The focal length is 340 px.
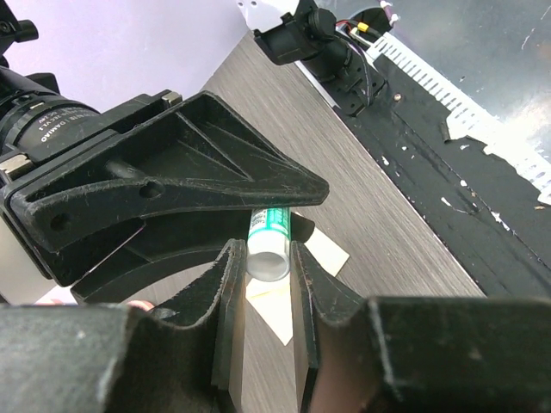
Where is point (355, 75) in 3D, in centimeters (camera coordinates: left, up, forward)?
(-11.6, 19.4, 49.1)

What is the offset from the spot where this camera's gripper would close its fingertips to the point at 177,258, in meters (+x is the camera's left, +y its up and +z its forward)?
(0.046, -0.007, 0.021)

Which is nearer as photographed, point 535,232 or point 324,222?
point 535,232

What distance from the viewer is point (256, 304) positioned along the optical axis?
0.524 metres

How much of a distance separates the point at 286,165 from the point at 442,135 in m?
0.317

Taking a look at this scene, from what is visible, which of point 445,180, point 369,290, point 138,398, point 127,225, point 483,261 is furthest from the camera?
point 369,290

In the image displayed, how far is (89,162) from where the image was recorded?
12.8 cm

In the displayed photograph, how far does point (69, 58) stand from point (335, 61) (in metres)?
0.504

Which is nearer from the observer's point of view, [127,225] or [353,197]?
[127,225]

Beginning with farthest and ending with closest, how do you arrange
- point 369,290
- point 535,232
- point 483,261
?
point 369,290
point 483,261
point 535,232

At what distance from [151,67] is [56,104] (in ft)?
2.014

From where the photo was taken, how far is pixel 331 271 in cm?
45.8

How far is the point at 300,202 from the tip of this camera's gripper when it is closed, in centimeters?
2.6

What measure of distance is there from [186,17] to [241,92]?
0.622ft

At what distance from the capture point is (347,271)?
1.460ft

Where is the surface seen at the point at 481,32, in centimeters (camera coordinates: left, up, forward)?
(-24.8, 21.3, 40.4)

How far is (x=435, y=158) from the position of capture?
1.335ft

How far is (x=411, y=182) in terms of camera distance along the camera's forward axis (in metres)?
0.418

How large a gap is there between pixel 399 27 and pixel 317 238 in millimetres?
321

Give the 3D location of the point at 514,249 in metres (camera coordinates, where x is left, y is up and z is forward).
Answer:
(-0.241, -0.041, 0.339)

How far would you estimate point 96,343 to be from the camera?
0.032 metres

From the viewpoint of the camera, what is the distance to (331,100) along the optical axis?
522mm

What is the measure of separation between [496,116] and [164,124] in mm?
375

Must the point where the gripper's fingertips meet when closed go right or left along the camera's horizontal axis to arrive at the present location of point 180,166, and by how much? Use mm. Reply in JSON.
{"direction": "left", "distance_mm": 40}

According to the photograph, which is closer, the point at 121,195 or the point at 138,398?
the point at 138,398

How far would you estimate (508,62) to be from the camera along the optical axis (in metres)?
0.379

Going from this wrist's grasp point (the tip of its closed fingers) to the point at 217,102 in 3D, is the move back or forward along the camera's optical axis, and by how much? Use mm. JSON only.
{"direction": "forward", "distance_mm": 21}
